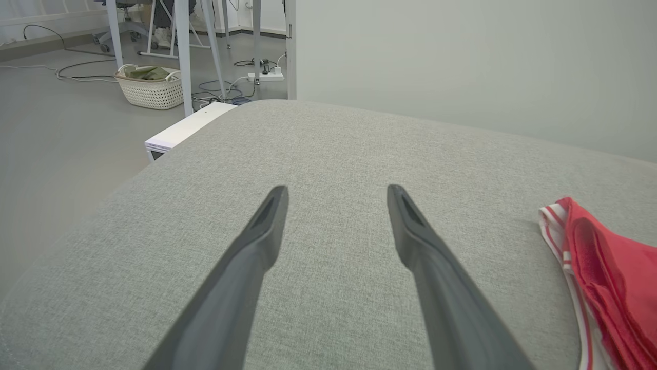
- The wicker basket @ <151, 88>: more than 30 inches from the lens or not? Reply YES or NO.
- YES
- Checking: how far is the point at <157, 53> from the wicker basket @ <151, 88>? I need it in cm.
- 127.8 centimeters
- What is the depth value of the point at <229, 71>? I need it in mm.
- 1736 millimeters
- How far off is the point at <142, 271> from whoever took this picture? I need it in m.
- 0.201 meters
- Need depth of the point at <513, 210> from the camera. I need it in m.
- 0.268 meters
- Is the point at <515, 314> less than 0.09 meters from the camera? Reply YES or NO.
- NO
